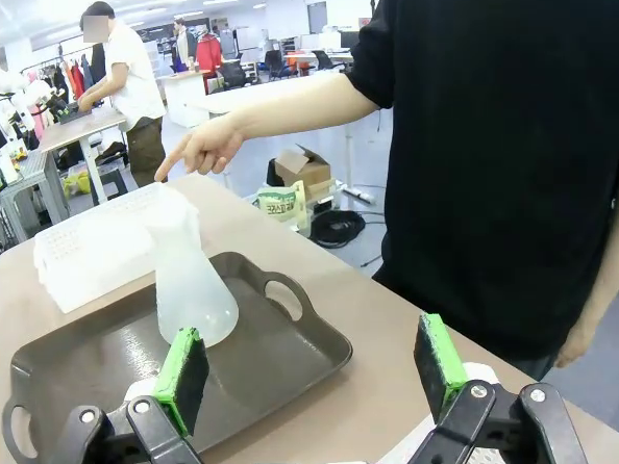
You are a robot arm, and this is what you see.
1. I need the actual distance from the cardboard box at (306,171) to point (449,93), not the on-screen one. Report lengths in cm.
187.1
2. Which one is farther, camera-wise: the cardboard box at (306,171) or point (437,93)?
cardboard box at (306,171)
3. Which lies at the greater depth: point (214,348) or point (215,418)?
point (214,348)
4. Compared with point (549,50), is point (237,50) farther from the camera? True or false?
True.
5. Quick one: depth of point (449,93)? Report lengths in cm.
39.4
